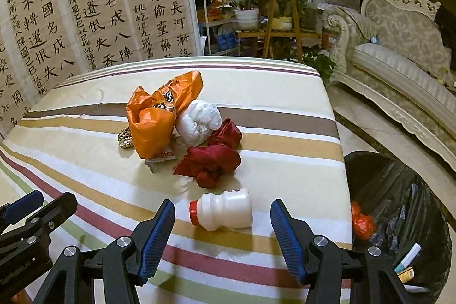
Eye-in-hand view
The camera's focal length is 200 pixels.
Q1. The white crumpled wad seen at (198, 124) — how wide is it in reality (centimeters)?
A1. 3.1 cm.

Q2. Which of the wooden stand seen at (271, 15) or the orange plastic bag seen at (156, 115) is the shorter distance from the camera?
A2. The orange plastic bag.

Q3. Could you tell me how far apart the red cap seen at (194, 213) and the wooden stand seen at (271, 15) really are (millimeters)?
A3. 1169 mm.

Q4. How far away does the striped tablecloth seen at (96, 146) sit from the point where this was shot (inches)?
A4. 7.9 in.

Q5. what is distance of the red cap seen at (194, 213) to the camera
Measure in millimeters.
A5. 120 mm.

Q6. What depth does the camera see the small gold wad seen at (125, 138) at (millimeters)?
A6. 192 mm.

